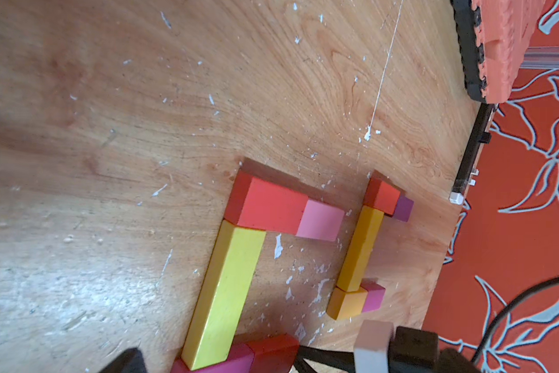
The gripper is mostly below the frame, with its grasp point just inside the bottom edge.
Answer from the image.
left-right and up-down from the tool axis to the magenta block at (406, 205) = right: 6.0 in, then down: 3.8 in
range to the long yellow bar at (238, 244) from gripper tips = 3.9 in
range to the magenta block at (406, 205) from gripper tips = 12.9 in
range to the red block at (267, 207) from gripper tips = 4.3 in
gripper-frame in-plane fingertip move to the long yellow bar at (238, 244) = left: 1.2 in, then down: 0.9 in
